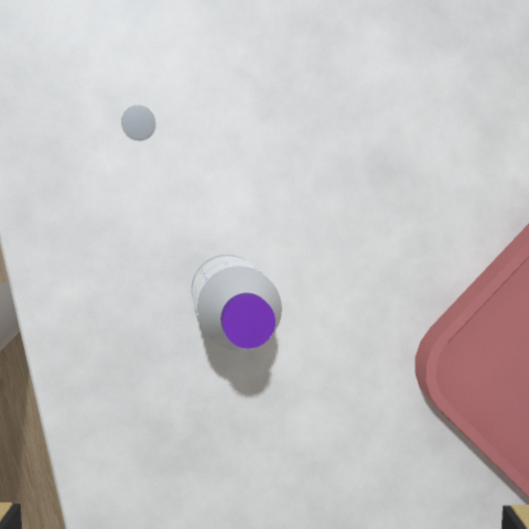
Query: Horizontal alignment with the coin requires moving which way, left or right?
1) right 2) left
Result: 2
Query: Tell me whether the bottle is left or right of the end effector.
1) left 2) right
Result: 1
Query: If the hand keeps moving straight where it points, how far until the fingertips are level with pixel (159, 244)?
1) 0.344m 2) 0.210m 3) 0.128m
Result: 1
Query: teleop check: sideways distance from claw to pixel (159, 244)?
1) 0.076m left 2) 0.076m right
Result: 1
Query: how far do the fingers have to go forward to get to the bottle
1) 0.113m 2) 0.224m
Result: 2
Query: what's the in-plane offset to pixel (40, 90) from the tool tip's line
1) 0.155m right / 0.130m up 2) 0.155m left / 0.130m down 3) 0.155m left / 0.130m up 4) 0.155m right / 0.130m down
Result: 3
